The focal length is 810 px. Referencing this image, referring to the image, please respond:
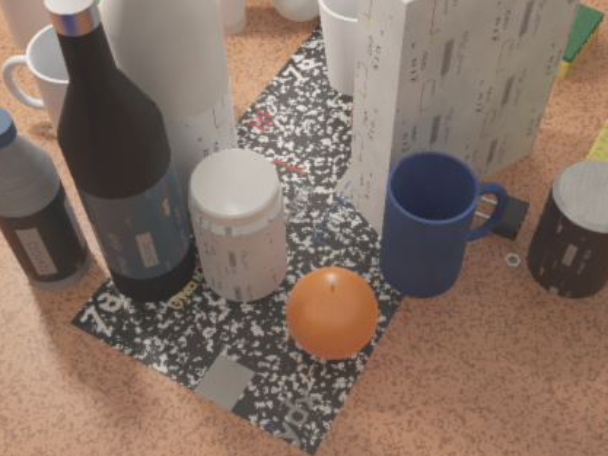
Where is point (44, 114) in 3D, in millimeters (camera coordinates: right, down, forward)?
(-271, -119, 847)

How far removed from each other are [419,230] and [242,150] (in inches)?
6.06

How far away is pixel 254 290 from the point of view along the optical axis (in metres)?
0.693

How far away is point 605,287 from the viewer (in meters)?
0.713

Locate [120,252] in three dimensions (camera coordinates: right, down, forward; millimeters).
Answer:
(-147, 20, 650)

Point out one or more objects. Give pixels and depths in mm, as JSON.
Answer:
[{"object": "plug", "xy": [511, 219], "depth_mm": 730}, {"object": "bottle", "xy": [169, 37], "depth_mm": 564}]

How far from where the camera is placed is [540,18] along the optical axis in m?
0.634

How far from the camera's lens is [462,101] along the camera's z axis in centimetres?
65.7

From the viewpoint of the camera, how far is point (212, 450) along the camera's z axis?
63.5cm

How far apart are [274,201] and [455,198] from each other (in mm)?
164

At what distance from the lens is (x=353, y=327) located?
0.631 m

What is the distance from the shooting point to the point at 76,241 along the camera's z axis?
69.6 cm

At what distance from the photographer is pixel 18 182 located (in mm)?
610
